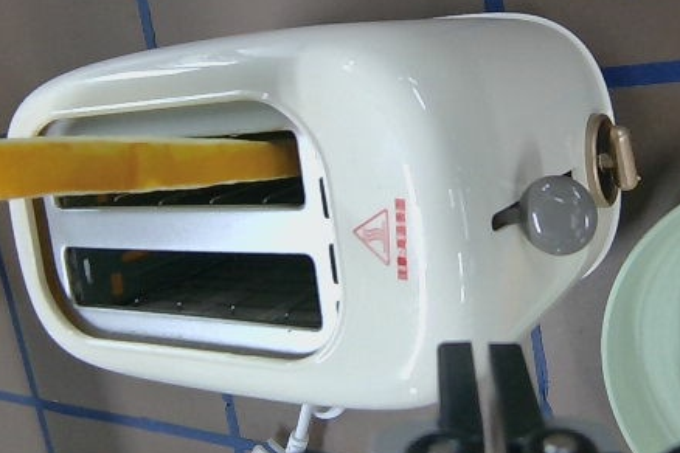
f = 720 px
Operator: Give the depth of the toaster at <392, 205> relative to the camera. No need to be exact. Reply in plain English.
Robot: About 21cm from the camera.
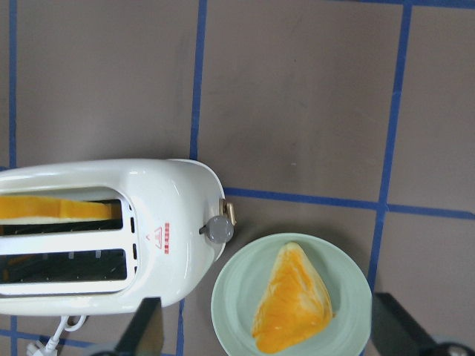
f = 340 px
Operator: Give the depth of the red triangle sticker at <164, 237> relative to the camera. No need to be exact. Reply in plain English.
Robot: About 28cm from the camera.
